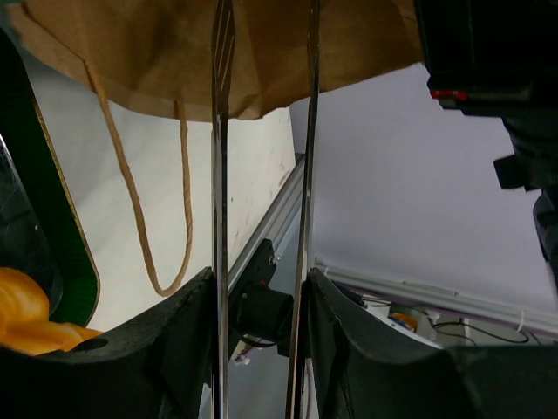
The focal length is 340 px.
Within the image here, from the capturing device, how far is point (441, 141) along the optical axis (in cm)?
50.9

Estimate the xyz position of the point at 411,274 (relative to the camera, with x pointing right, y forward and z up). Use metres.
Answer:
(0.266, 0.711, -0.131)

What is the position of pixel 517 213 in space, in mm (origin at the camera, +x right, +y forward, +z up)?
(368, 531, -2)

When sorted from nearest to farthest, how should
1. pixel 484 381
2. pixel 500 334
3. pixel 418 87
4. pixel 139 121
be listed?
pixel 484 381 → pixel 139 121 → pixel 418 87 → pixel 500 334

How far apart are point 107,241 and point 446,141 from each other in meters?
0.472

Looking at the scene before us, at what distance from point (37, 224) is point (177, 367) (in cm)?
16.2

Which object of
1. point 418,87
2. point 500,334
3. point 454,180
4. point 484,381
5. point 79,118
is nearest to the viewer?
point 484,381

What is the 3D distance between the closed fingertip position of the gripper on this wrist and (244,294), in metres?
0.298

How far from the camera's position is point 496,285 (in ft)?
2.095

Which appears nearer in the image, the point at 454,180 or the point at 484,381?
the point at 484,381

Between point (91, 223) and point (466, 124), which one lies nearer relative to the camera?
point (91, 223)

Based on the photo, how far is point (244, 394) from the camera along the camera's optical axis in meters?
0.526

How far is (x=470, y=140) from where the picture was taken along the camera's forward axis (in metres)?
0.490

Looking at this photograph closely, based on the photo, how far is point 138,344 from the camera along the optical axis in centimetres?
7.0

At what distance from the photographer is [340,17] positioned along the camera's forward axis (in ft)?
0.592

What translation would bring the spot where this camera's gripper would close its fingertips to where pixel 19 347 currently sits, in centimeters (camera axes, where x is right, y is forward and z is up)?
(-11.2, 0.4, -3.7)

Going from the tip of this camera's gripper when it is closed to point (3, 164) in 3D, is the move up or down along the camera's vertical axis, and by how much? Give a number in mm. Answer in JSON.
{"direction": "up", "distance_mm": 49}

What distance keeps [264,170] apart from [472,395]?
0.446 m

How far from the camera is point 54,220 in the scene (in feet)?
0.627

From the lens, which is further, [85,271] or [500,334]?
[500,334]

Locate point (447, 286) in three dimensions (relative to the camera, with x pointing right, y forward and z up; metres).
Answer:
(0.334, 0.691, -0.152)

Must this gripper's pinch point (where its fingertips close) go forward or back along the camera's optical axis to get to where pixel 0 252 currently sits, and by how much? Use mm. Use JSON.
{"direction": "forward", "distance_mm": 28}

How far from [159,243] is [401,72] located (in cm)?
39.0

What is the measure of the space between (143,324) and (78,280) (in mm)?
157

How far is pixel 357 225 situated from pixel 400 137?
0.700ft

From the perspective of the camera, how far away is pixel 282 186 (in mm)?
540

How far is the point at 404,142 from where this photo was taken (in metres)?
0.534
